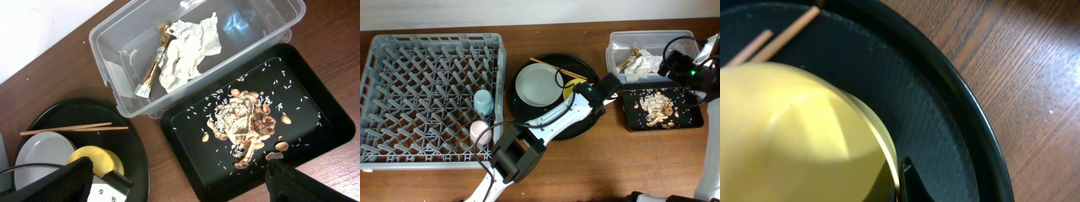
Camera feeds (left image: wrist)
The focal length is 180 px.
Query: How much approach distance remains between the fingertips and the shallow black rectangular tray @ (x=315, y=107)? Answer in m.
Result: 0.215
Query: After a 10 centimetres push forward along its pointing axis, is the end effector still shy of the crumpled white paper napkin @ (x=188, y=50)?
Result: Yes
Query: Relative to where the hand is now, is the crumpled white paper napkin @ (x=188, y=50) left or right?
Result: right
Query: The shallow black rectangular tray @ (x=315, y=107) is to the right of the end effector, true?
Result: Yes
